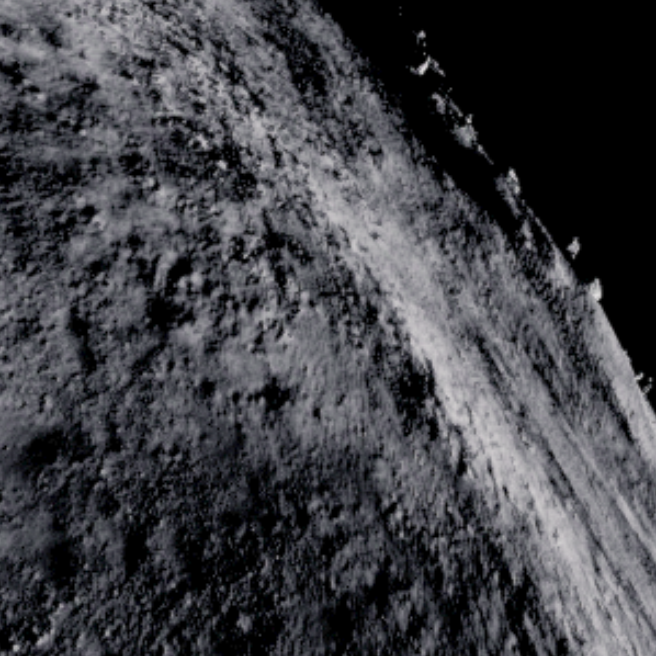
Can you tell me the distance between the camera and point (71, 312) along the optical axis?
12.5m

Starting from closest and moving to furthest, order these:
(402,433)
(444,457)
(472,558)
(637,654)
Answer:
(472,558)
(402,433)
(444,457)
(637,654)

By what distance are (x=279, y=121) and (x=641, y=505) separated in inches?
1855

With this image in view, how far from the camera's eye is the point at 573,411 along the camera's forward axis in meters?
62.2

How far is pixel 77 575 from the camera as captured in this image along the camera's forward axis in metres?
8.89

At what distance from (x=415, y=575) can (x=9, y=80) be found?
13591mm

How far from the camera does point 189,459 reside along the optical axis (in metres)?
12.1

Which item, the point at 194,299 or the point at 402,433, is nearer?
the point at 194,299

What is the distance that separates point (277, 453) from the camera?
14.2 meters

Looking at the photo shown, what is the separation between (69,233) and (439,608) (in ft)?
35.2

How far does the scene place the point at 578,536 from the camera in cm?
3127

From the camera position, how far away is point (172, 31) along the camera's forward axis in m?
30.6

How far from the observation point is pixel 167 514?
10.8m

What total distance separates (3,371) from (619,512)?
49.9 m

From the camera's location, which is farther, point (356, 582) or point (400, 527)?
point (400, 527)

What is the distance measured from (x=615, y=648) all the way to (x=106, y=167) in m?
21.2

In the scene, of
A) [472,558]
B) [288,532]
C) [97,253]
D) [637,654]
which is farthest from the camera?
[637,654]

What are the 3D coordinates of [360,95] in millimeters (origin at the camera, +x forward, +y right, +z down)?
(71201, 3353, -21065)

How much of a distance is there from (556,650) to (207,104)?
70.9 feet

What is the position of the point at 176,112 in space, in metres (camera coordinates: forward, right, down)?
(23.18, -4.53, -6.26)

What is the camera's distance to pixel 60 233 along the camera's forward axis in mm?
13857

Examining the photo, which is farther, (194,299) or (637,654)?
(637,654)

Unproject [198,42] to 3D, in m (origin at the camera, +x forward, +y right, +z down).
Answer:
(34.61, -5.67, -12.31)
